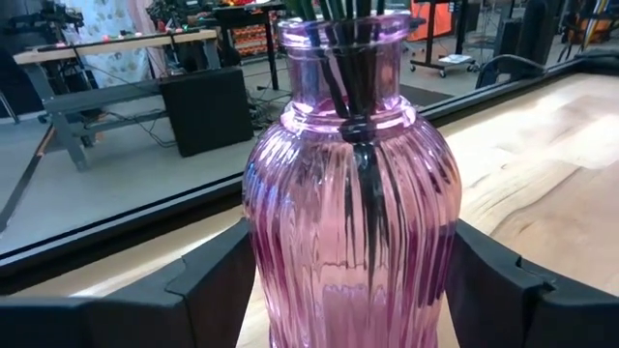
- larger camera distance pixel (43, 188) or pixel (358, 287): Pixel (43, 188)
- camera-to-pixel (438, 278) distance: 8.7 centimeters
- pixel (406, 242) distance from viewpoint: 7.5 centimeters
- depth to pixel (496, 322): 6.9 centimeters
